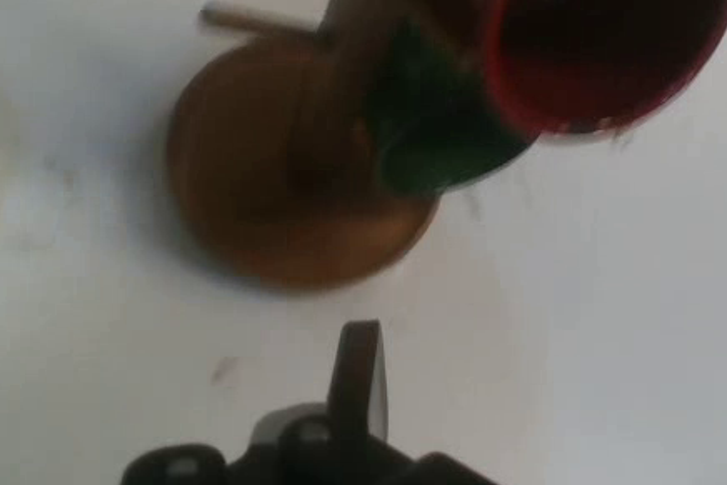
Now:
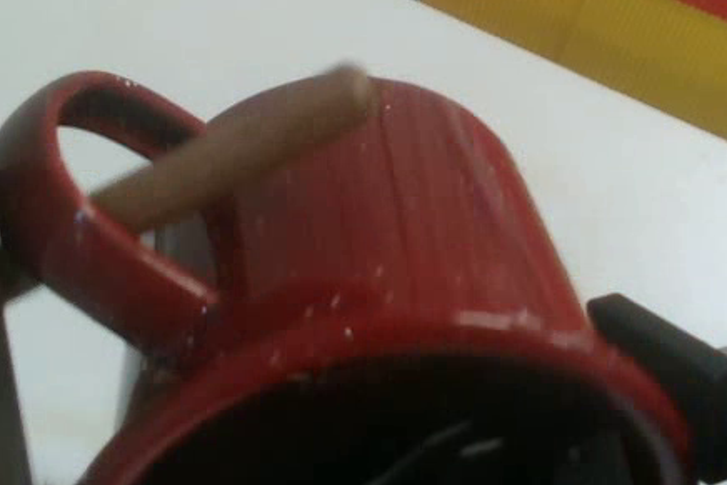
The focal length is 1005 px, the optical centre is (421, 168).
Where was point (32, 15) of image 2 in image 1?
out of view
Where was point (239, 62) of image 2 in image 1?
out of view
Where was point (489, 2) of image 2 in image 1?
out of view
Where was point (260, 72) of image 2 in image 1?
out of view
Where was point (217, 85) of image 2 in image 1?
out of view
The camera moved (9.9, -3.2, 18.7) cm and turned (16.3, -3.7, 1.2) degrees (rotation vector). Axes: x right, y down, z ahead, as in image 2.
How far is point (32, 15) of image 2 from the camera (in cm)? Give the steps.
Match in image 1: out of view, so can't triangulate
Estimated depth ≈ 55.7 cm
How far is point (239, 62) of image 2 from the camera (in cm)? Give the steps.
Match in image 1: out of view, so can't triangulate
Estimated depth ≈ 56.7 cm
